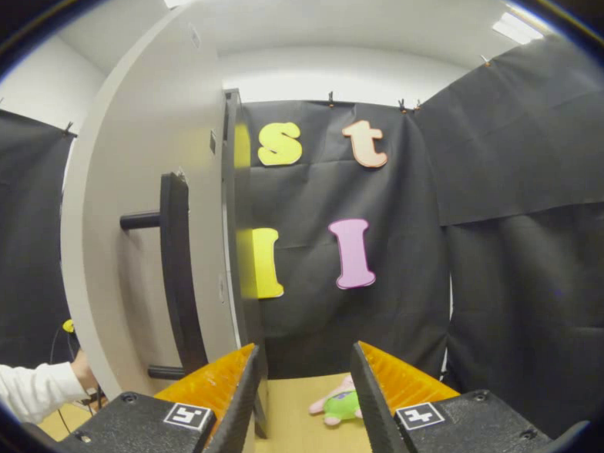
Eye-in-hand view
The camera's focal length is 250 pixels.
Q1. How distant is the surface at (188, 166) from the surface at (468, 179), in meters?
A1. Around 1.011 m.

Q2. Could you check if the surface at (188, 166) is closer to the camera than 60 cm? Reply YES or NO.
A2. YES.

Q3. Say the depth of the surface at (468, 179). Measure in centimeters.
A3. Around 84.3 cm.

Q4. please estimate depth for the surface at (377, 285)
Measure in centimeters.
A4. Around 100.9 cm.

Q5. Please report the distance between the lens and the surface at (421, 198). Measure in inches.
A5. Around 41.4 in.

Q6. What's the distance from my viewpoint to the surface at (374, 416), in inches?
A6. Around 2.6 in.

